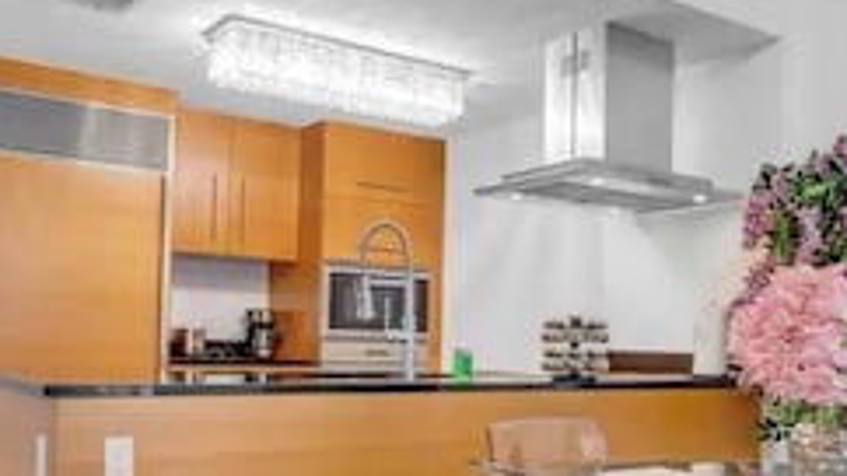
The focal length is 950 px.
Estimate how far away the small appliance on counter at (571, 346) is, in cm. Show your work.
Endpoints: (540, 346), (609, 346)
True size ≈ 28.6 cm
Size in pixels = 609 - 540 = 69 px
Distance = focal length × true size / size in pixels = 950 × 28.6 / 69 = 393.8 cm
